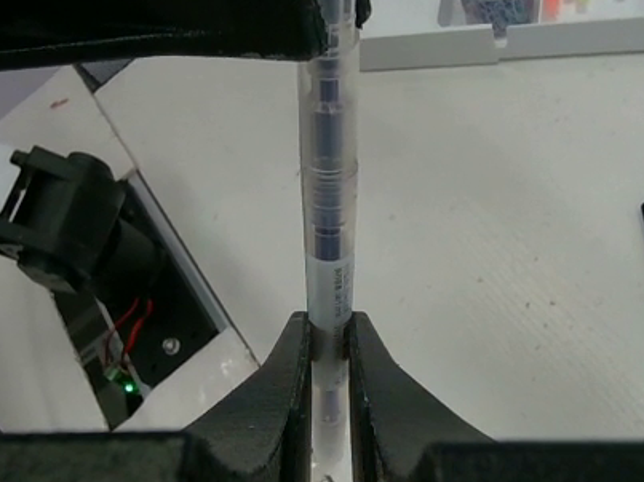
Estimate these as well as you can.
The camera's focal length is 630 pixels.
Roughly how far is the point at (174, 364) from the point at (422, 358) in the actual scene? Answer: ~19.3 centimeters
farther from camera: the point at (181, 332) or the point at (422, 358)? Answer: the point at (181, 332)
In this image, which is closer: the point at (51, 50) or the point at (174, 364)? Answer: the point at (51, 50)
